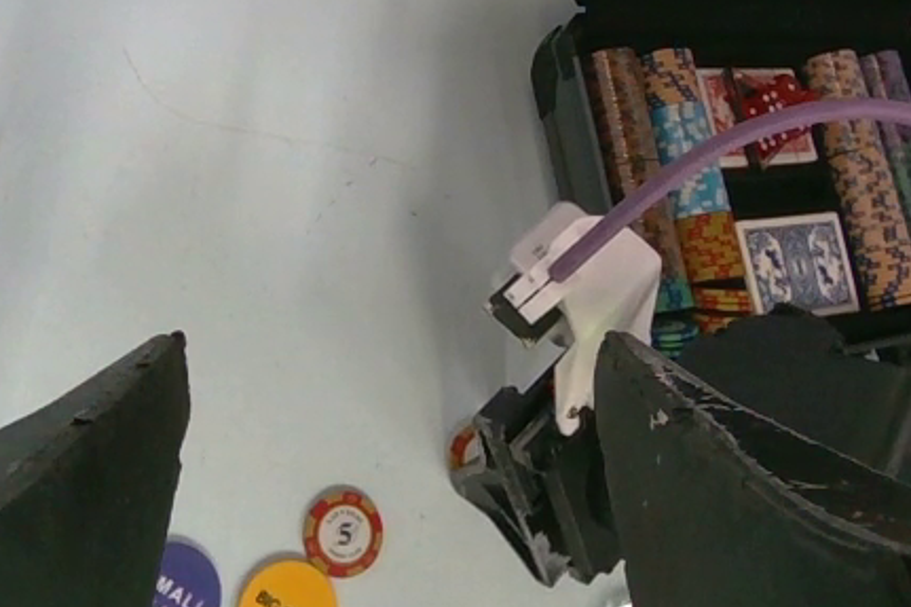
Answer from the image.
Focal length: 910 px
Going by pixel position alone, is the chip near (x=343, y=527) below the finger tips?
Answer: yes
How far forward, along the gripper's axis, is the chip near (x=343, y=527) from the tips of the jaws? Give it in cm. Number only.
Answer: 9.3
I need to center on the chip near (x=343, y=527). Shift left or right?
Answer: left
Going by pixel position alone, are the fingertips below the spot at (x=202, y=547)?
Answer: no
